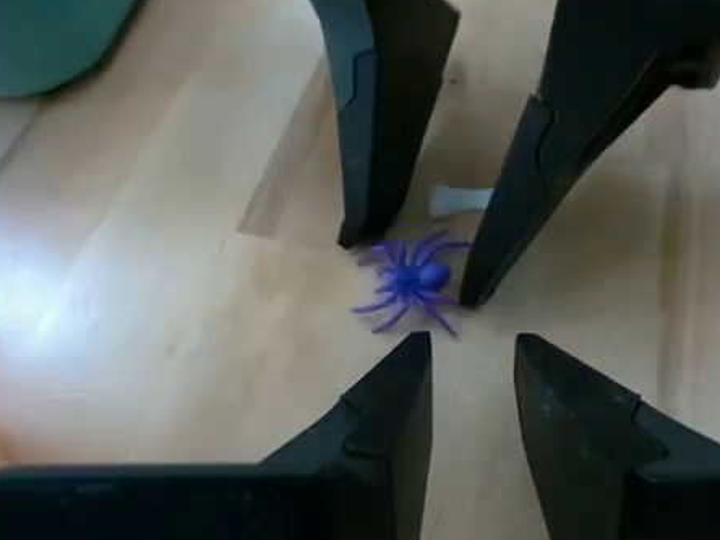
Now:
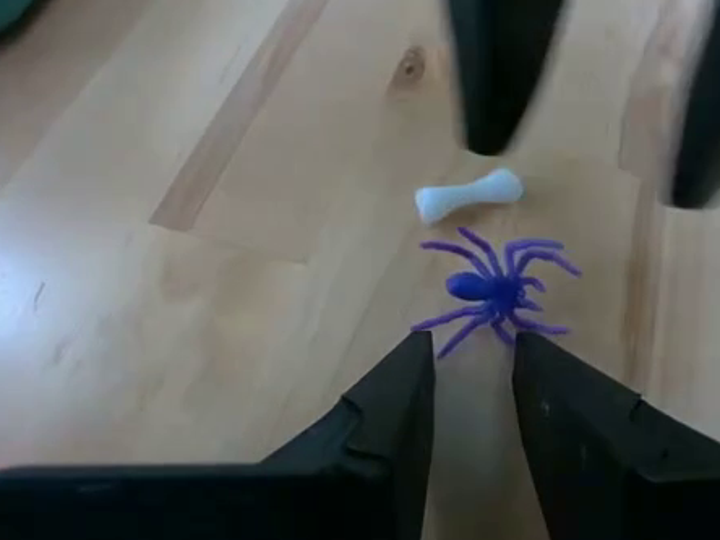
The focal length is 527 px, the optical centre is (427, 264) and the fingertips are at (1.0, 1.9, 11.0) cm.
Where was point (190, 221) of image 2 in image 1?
[272, 227]
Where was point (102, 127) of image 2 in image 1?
[186, 150]
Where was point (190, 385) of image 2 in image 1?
[286, 368]
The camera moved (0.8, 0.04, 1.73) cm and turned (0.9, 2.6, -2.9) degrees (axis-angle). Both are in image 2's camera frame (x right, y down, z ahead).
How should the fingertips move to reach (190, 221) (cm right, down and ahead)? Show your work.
Match in image 1: (272, 227)
Lens distortion: small
Without the rotation = (272, 227) rotated by (-0.9, -2.6, 2.9) degrees = (248, 226)
Parallax in x = 248 - 190 = 58 px
Pixels from centre = 248 - 427 = -179 px
Depth = (focal length × move right - pixels from centre × move ahead) / parallax = (527 × 0.8 - (-179) × 1.73) / 58 = (421.6 - (-309.67)) / 58 = 731.27 / 58 = 12.6 cm
Right of the camera = (x - centre x) × depth / focal length = (190 - 427) × 12.6 / 527 = -5.7 cm
Down from the camera = (y - centre y) × depth / focal length = (221 - 264) × 12.6 / 527 = -1.0 cm
From the fingertips = (right, down, depth) - fingertips = (-5.7, -1.0, 12.6) - (1.0, 1.9, 11.0) = (-6.7, -2.9, 1.6) cm
Between the fingers? no
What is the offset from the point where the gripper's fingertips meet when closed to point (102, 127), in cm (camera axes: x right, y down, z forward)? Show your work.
Match in image 1: (186, 150)
Lens distortion: small
Without the rotation = (186, 150) rotated by (-0.9, -2.6, 2.9) degrees = (163, 143)
Parallax in x = 163 - 102 = 61 px
Pixels from centre = 163 - 427 = -264 px
Depth = (focal length × move right - pixels from centre × move ahead) / parallax = (527 × 0.8 - (-264) × 1.73) / 61 = (421.6 - (-456.72)) / 61 = 878.32 / 61 = 14.4 cm
Right of the camera = (x - centre x) × depth / focal length = (102 - 427) × 14.4 / 527 = -8.9 cm
Down from the camera = (y - centre y) × depth / focal length = (127 - 264) × 14.4 / 527 = -3.7 cm
From the fingertips = (right, down, depth) - fingertips = (-8.9, -3.7, 14.4) - (1.0, 1.9, 11.0) = (-9.9, -5.6, 3.4) cm
Between the fingers? no
